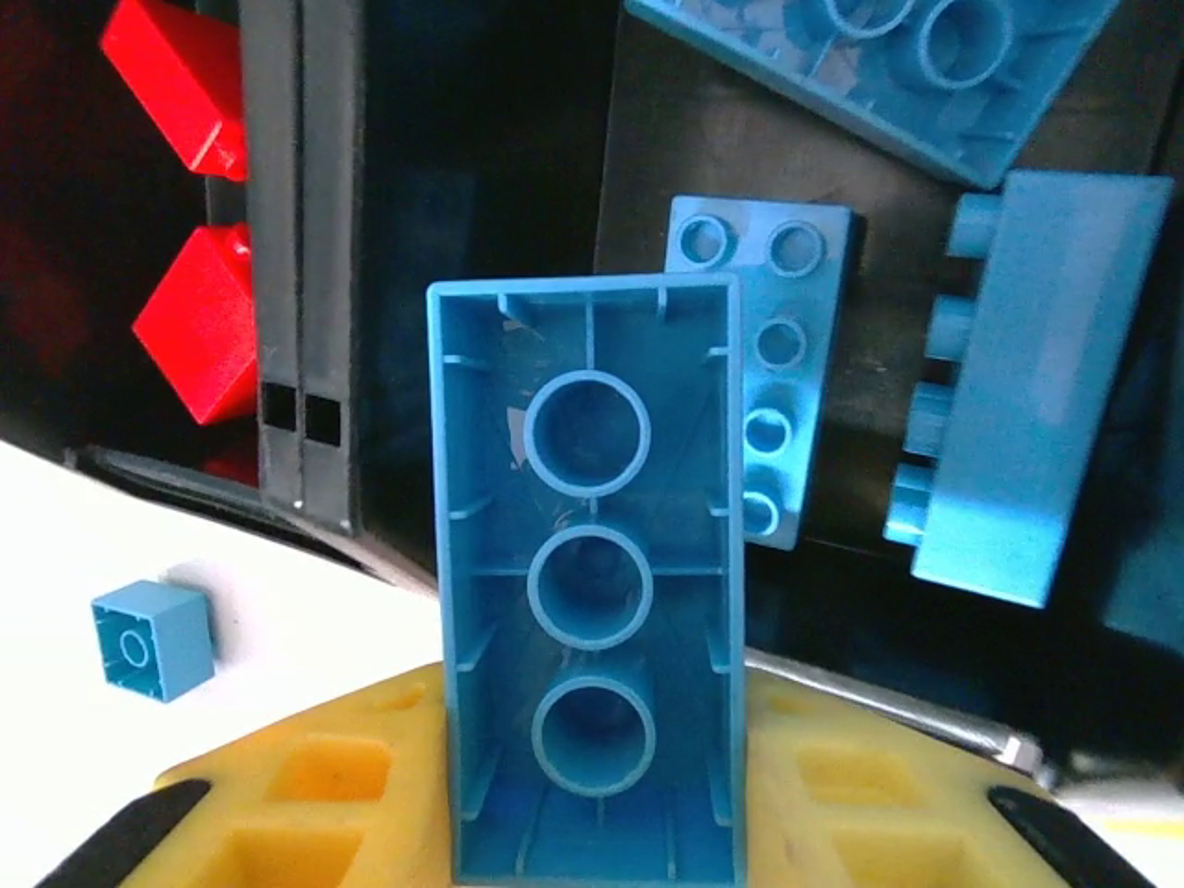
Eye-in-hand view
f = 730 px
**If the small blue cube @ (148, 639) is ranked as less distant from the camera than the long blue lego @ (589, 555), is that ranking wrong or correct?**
Wrong.

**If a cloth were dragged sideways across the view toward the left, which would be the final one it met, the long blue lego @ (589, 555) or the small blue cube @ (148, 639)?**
The small blue cube.

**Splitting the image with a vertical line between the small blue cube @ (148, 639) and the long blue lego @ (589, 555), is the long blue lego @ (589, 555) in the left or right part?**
Right.

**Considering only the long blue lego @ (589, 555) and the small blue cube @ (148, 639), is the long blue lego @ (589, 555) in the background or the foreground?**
The foreground.

